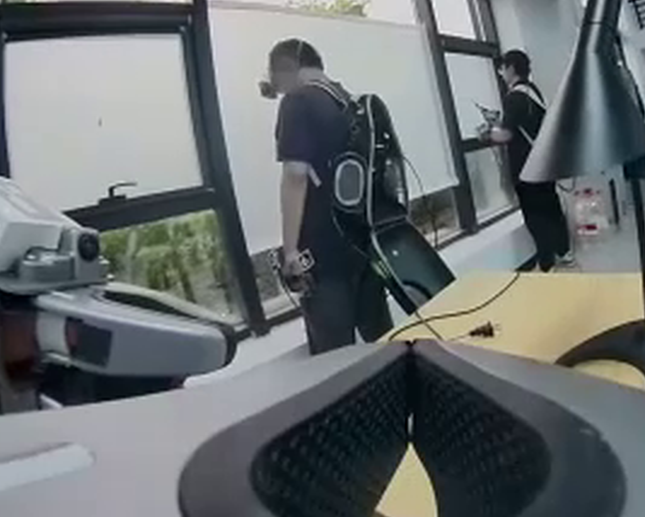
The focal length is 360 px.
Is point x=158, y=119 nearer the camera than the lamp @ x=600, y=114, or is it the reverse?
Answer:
the lamp @ x=600, y=114
